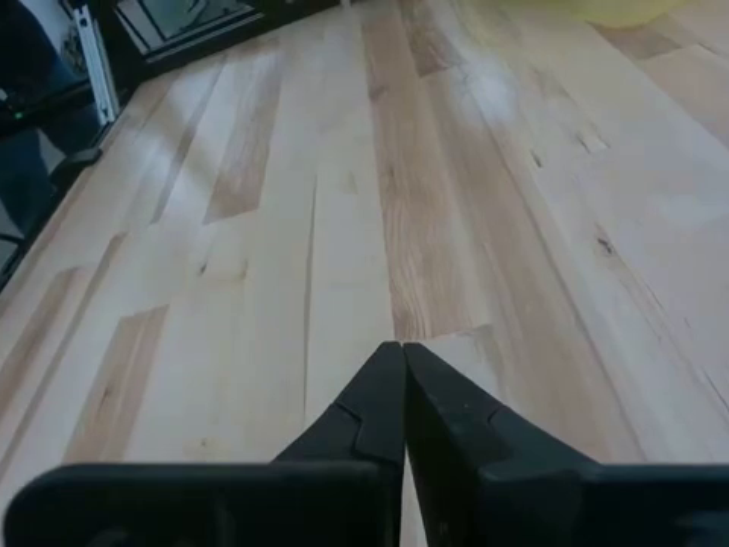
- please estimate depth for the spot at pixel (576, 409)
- Close to 181 millimeters.
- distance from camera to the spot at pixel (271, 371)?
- Estimated at 240 millimeters.
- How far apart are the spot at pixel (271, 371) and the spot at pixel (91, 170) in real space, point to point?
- Approximately 393 millimeters.
